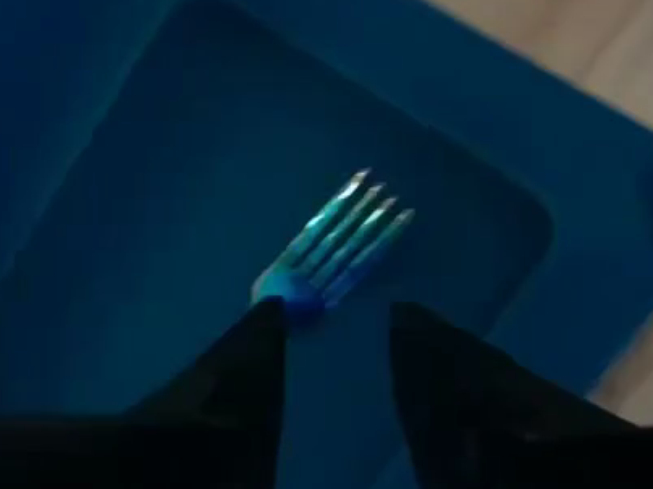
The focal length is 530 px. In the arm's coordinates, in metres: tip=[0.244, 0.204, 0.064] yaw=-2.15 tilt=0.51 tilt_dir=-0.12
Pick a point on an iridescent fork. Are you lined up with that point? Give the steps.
Iridescent fork: pixel (333, 254)
Spot straight below the gripper: (384, 311)
Offset right in the image: about -0.017 m
Offset up in the image: about 0.020 m
Image right, in the arm's axes = (cos(yaw), sin(yaw)) = (cos(-2.15), sin(-2.15)) = (-0.547, -0.837)
Image up, in the arm's axes = (-sin(yaw), cos(yaw)) = (0.837, -0.547)
Move = offset right * image right + offset up * image up = -0.017 * (-0.547, -0.837) + 0.020 * (0.837, -0.547) = (0.026, 0.003) m
New position = tip + move = (0.244, 0.204) + (0.026, 0.003) = (0.270, 0.207) m
Distance to move = sqrt(0.026^2 + 0.003^2) = 0.026 m
Lined up (within 0.02 m)? 0.026 >= 0.02, so no
